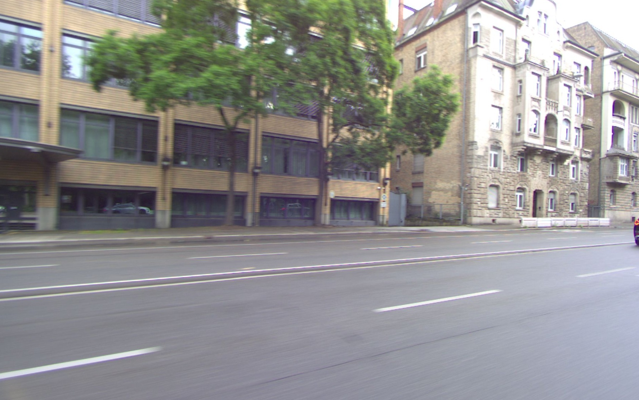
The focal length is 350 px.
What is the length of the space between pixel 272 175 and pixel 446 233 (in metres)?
12.8

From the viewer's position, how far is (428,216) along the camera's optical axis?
32759 millimetres

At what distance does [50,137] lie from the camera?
19463mm

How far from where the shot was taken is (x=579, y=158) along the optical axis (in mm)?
38805

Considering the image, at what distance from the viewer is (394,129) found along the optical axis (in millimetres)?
19725

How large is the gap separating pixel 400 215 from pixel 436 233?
54.2ft

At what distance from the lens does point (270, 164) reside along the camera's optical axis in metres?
26.3

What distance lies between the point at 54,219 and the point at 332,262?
18533 mm

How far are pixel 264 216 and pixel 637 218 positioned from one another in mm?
20619

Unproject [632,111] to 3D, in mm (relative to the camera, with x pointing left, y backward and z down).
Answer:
(-39780, -45378, -10688)

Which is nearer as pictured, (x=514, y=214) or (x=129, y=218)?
(x=129, y=218)

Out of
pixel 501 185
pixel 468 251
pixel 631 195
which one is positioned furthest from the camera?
pixel 631 195

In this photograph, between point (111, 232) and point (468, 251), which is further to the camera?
point (111, 232)

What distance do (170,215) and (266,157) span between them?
7889 mm

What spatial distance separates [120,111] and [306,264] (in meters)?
18.8

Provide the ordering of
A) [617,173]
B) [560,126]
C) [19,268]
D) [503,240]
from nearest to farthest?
[19,268]
[503,240]
[560,126]
[617,173]

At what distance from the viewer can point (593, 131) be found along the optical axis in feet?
139

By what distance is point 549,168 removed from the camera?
3692 centimetres

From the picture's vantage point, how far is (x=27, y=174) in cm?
1908

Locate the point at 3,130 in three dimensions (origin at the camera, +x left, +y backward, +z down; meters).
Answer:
(17.04, -19.07, -3.59)

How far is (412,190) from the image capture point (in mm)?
36110

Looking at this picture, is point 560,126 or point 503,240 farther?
point 560,126

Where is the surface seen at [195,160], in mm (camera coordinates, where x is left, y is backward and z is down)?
(8432, -24021, -2544)
